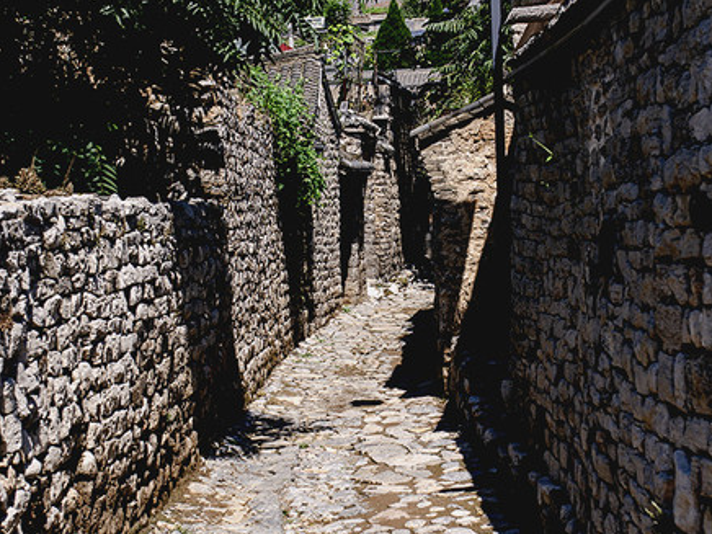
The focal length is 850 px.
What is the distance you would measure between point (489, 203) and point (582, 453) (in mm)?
4022

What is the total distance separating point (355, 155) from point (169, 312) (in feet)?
40.7

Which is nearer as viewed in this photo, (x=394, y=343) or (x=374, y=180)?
(x=394, y=343)

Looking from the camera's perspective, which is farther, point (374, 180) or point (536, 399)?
point (374, 180)

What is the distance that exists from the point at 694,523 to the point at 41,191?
14.7 ft

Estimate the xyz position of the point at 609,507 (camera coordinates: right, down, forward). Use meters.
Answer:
(1.29, 1.22, 4.25)

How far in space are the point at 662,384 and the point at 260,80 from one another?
9.12m

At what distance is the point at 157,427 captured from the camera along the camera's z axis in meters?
6.11

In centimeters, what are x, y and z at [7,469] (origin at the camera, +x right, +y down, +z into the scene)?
(-154, 90, 380)

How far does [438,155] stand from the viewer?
8.53 metres

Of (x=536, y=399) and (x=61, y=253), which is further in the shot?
(x=536, y=399)

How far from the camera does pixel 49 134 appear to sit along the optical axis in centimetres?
716

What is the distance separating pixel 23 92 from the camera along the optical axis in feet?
23.9

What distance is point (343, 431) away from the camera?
28.3 ft

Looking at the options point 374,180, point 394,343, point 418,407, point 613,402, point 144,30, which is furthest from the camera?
point 374,180

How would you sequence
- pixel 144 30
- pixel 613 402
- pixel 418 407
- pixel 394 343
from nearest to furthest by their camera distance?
pixel 613 402
pixel 144 30
pixel 418 407
pixel 394 343

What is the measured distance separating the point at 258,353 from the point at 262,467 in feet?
9.57

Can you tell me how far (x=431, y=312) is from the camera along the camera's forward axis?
15.3 metres

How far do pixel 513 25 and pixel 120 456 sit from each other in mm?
4867

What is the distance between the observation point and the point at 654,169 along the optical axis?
3.64 m

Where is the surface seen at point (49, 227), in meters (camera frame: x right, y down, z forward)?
(-1.63, -0.21, 4.59)

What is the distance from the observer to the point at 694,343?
3.17 metres

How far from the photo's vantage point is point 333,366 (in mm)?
11927
